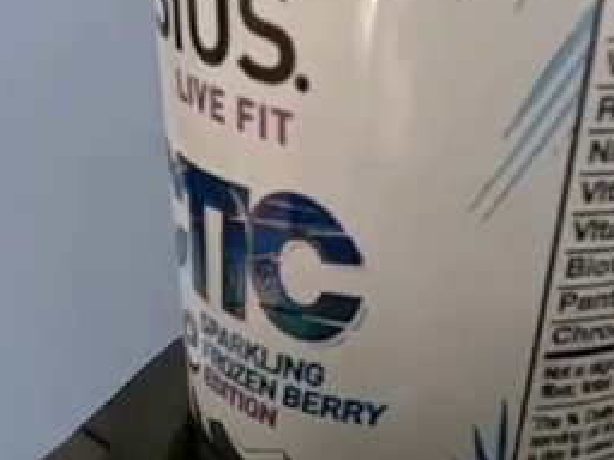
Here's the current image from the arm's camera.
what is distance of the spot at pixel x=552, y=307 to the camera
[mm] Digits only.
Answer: 61
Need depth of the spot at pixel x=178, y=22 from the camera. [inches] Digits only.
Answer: 2.5
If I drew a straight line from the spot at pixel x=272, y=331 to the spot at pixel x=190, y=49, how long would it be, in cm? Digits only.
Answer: 2.4
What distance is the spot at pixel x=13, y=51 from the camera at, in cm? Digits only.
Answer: 30.0
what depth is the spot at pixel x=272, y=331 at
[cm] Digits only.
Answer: 6.7
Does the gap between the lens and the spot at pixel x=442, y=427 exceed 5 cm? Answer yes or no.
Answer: Yes.
